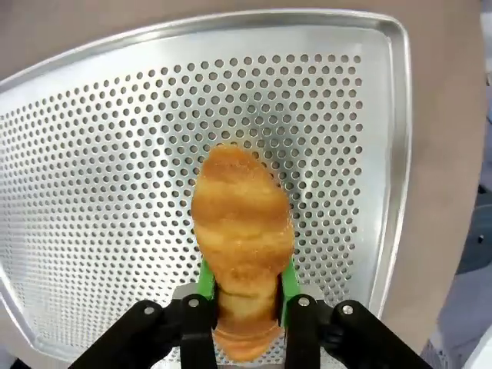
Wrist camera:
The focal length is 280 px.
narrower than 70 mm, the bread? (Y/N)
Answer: Y
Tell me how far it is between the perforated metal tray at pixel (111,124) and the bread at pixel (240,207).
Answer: approx. 110 mm
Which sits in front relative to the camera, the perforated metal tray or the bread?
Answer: the bread
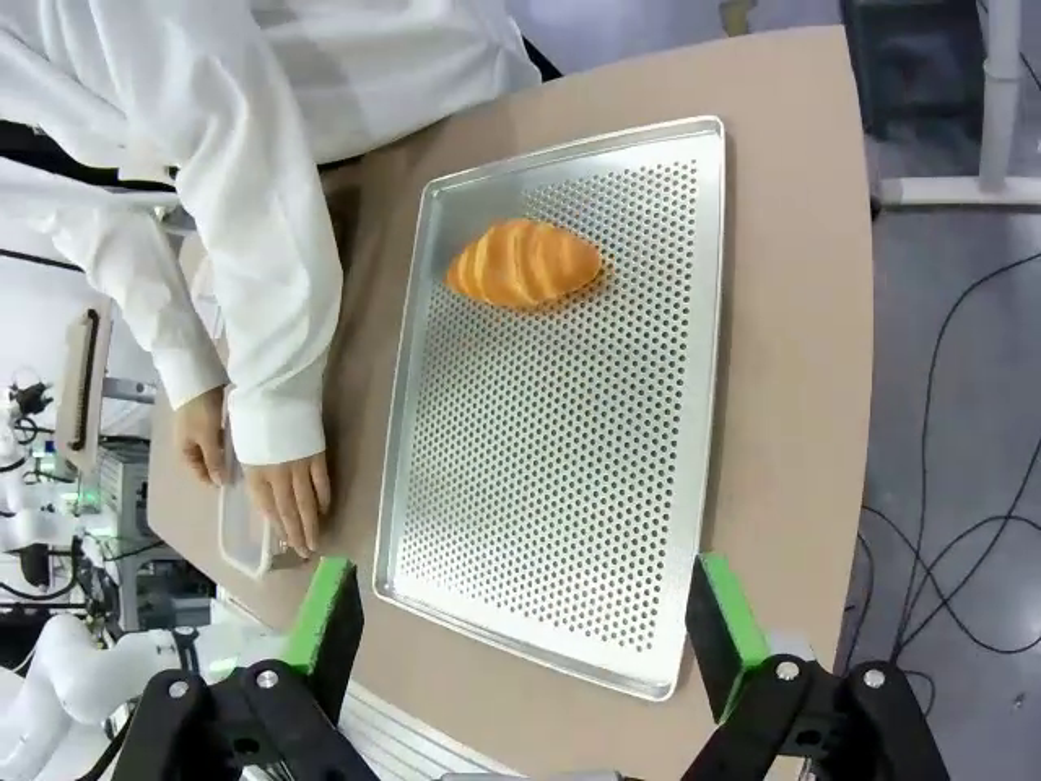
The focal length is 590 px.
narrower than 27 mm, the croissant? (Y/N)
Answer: N
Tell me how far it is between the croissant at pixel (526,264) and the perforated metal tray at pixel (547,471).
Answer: approx. 154 mm
